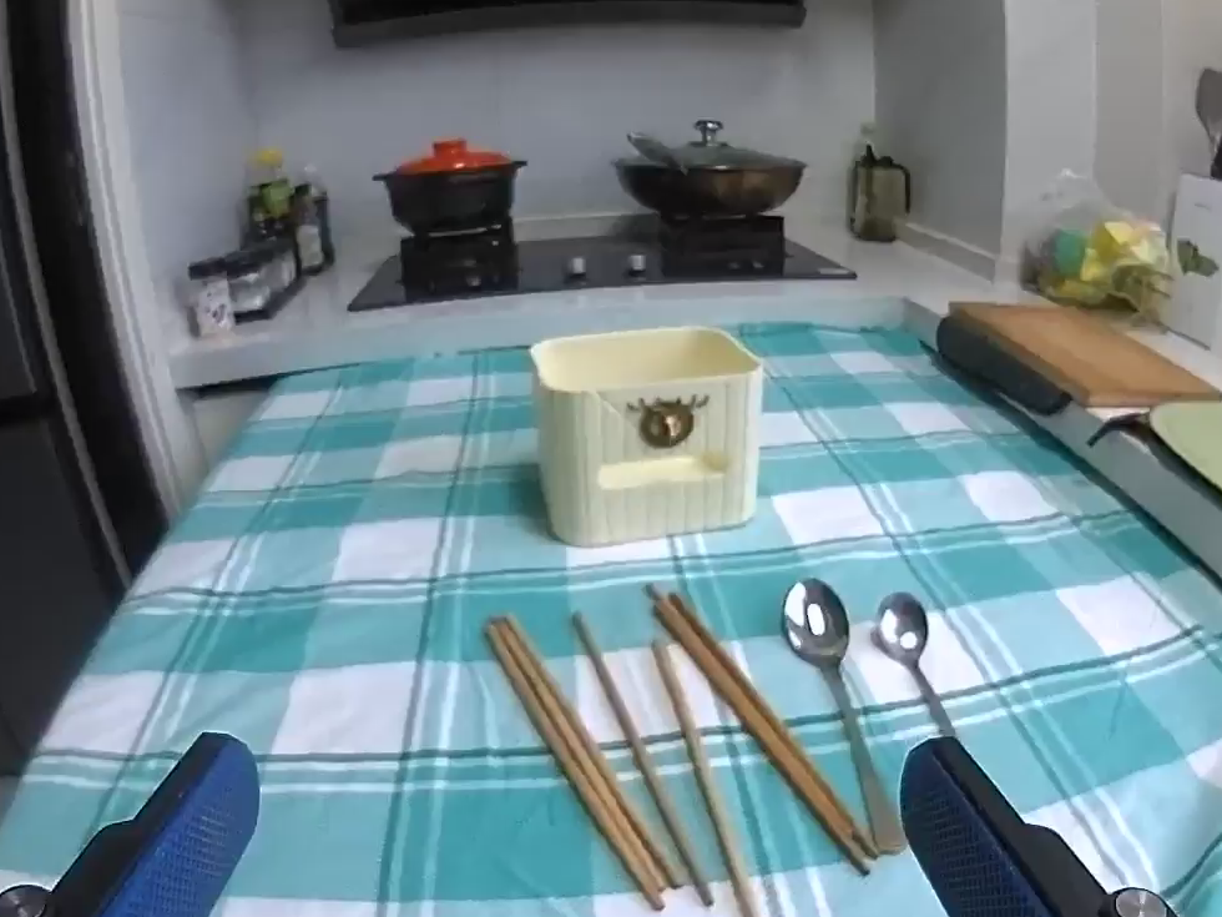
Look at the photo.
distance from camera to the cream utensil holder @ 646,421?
around 52.7 cm
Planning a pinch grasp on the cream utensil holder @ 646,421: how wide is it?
around 15.7 cm
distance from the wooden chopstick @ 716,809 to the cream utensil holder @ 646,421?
around 27.3 cm
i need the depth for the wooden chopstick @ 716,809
around 35.2 cm
